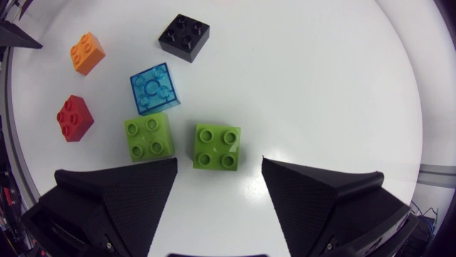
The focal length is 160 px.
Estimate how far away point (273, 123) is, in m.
0.136
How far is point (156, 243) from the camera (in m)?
0.117
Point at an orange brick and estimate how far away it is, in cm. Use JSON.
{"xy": [90, 48], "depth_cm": 10.3}
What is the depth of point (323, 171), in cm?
6.8
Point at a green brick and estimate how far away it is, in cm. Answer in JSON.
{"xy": [217, 138], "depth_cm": 11.1}
